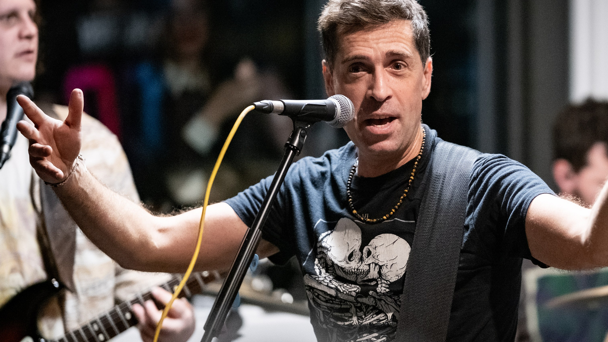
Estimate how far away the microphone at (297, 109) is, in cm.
381.5
